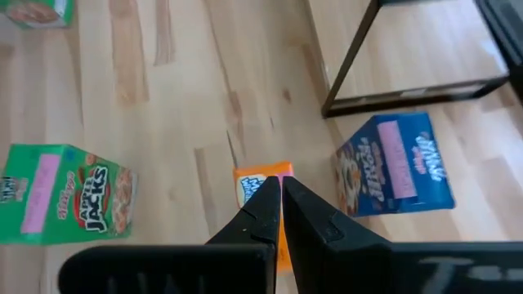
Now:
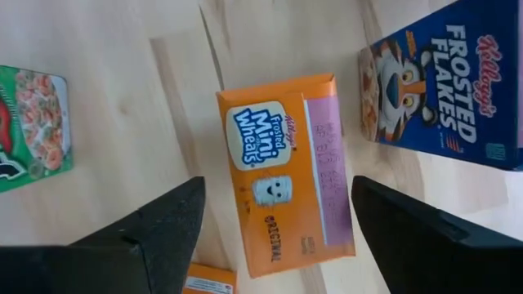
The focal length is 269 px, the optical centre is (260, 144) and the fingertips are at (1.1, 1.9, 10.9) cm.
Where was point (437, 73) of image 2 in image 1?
[363, 164]
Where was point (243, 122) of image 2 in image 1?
[245, 184]
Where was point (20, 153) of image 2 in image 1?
[107, 217]
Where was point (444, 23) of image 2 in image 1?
[359, 136]
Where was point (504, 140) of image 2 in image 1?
[391, 196]
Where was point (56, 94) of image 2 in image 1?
[132, 183]
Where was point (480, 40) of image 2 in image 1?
[372, 144]
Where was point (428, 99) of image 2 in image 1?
[363, 180]
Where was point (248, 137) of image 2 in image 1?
[247, 191]
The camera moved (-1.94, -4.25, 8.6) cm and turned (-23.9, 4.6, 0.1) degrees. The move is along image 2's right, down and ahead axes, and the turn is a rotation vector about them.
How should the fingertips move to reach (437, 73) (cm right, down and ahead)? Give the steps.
Same point in image 1: (363, 164)
Lens distortion: small
Corrected for the turn = (363, 164) rotated by (23.9, -4.6, -0.1) degrees = (344, 49)
Shift in x = 344 - 437 = -93 px
Pixels from centre = 344 - 260 = 84 px
Depth = (focal length * move right - pixels from centre * move ahead) / shift = (269 * (-1.94) - 84 * 8.6) / (-93) = (-521.86 - 722.4) / (-93) = -1244.26 / (-93) = 13.4 cm
Right of the camera ≈ 9.0 cm
Down from the camera ≈ -3.6 cm
From the fingertips = (right, down, depth) - fingertips = (9.0, -3.6, 13.4) - (1.1, 1.9, 10.9) = (7.9, -5.5, 2.5) cm
Would closing now pinch that exact spot? no
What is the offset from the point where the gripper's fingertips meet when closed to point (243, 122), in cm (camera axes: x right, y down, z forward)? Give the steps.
Same point in image 1: (245, 184)
Lens distortion: small
Corrected for the turn = (245, 184) rotated by (23.9, -4.6, -0.1) degrees = (222, 70)
Shift in y = 70 - 122 = -52 px
Pixels from centre = 70 - 144 = -74 px
Depth = (focal length * move down - pixels from centre * move ahead) / shift = (269 * (-4.25) - (-74) * 8.6) / (-52) = (-1143.25 - (-636.4)) / (-52) = -506.85 / (-52) = 9.7 cm
Right of the camera = (x - centre x) * depth / focal length = (243 - 260) * 9.7 / 269 = -0.6 cm
Down from the camera = (y - centre y) * depth / focal length = (122 - 144) * 9.7 / 269 = -0.8 cm
From the fingertips = (right, down, depth) - fingertips = (-0.6, -0.8, 9.7) - (1.1, 1.9, 10.9) = (-1.7, -2.7, -1.2) cm
Would closing now pinch that exact spot? no
